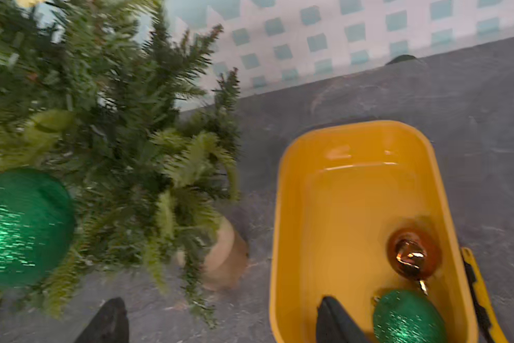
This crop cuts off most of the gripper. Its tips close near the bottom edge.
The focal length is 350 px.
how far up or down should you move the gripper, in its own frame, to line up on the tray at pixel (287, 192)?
Down by 6.5 inches

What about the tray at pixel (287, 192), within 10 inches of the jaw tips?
No

